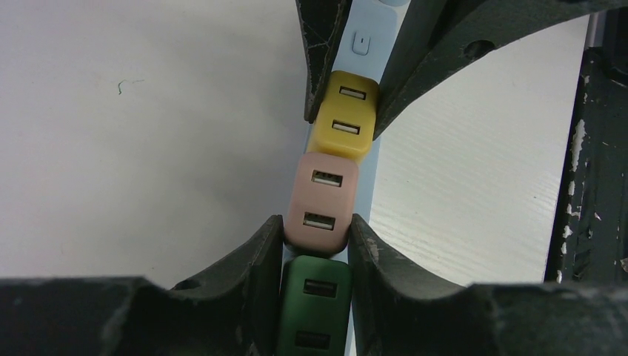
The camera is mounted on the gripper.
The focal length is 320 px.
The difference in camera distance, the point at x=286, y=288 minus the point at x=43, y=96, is -13 cm.
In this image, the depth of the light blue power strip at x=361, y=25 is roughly 21 cm.
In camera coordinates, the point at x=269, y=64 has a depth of 23 cm.
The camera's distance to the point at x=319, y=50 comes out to 11 cm.
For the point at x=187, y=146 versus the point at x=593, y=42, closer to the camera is the point at x=187, y=146.
